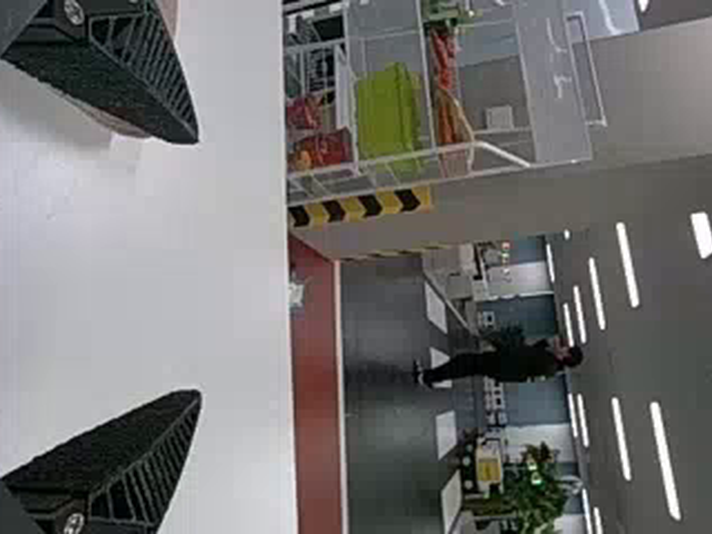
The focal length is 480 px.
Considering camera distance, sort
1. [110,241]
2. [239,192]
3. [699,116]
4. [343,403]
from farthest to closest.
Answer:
[343,403] → [699,116] → [239,192] → [110,241]

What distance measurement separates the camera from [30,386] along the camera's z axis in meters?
0.317

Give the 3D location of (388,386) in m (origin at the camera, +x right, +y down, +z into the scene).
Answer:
(0.307, 1.110, 4.501)

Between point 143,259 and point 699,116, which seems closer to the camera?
point 143,259

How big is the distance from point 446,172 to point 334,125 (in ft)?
1.535

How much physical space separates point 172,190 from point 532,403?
1017.1 centimetres

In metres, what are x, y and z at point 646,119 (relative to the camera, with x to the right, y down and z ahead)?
(1.300, -0.664, 2.056)

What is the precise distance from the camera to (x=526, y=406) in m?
9.530

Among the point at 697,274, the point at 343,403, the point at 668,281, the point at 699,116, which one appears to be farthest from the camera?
the point at 668,281

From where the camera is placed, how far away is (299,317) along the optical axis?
2.850 metres

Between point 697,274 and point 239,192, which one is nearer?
point 239,192

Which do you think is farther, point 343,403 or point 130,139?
point 343,403

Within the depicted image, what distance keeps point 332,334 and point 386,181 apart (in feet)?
5.576

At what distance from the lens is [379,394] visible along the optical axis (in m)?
4.204

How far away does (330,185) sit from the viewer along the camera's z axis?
1951 mm

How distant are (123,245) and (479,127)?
2181 millimetres

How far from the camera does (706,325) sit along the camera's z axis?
3900 mm

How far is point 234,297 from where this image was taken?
541mm

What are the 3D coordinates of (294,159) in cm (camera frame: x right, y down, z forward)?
(-22.7, -40.6, 183.5)

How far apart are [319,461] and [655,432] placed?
4.927 meters

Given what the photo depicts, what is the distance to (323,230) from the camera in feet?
8.921

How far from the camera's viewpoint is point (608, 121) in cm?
210.5

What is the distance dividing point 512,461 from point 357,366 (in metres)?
7.116
